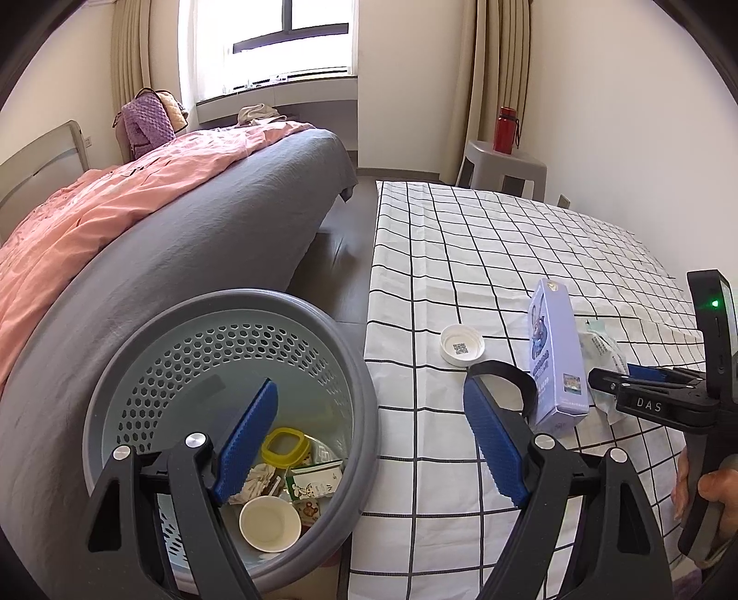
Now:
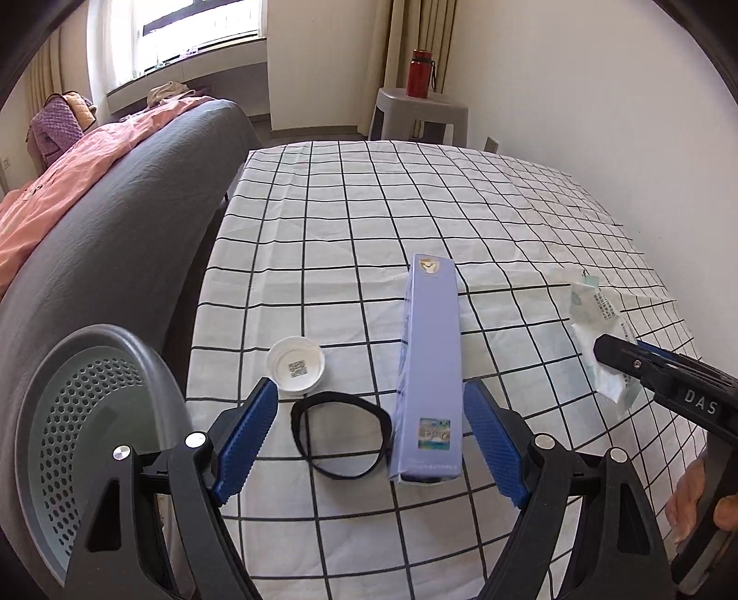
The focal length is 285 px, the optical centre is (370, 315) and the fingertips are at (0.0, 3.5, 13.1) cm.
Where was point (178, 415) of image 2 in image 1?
[366, 369]
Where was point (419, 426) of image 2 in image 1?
[563, 378]
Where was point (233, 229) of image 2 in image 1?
[389, 240]
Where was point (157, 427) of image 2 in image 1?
[353, 376]
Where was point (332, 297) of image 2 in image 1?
[477, 304]
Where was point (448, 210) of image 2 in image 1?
[547, 255]
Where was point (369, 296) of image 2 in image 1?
[504, 307]
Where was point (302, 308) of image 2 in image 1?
[457, 308]
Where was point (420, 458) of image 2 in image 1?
[566, 397]
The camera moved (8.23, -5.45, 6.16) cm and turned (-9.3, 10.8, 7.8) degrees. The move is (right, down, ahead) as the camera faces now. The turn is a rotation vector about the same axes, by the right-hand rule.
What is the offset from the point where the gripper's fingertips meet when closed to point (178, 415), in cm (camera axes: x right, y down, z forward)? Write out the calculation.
Match in image 1: (366, 369)
Lens distortion: too large to triangulate
Depth by eye: about 14.1 cm
Right of the camera: about -12.1 cm
Down from the camera: about 6.3 cm
Offset = (right, down, depth) - fingertips = (-12.1, 6.3, 14.1) - (0.0, 3.5, 13.1) = (-12.1, 2.8, 1.0) cm
Is that point where the fingertips would close? no
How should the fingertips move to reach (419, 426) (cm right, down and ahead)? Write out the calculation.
Match in image 1: (563, 378)
Lens distortion: large, but it has little effect on this depth
Without the rotation = (563, 378) rotated by (9.3, -10.8, -7.8) degrees = (494, 307)
Disparity in y = 307 - 426 = -119 px
Pixels from centre = 307 - 315 = -8 px
Depth = (focal length * move down - pixels from centre * move ahead) / disparity = (285 * (-5.45) - (-8) * 6.16) / (-119) = (-1553.25 - (-49.28)) / (-119) = -1503.97 / (-119) = 12.6 cm
Right of the camera: about 2.3 cm
Down from the camera: about 5.2 cm
Offset = (right, down, depth) - fingertips = (2.3, 5.2, 12.6) - (0.0, 3.5, 13.1) = (2.3, 1.7, -0.5) cm
Is that point where the fingertips would close? maybe
